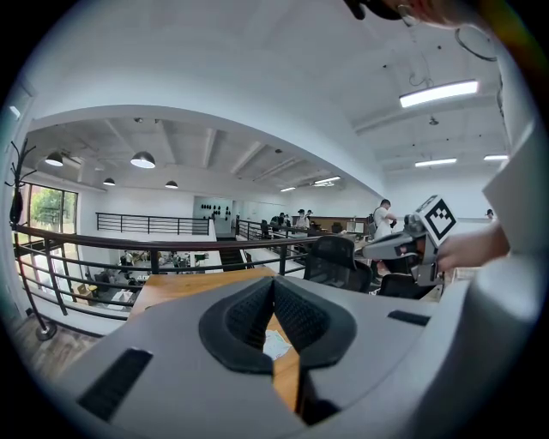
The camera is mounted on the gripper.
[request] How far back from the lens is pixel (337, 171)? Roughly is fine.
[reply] Roughly 2.2 m.
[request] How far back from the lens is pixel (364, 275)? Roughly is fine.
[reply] Roughly 0.6 m.
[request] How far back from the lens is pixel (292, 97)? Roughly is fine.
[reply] Roughly 1.5 m.
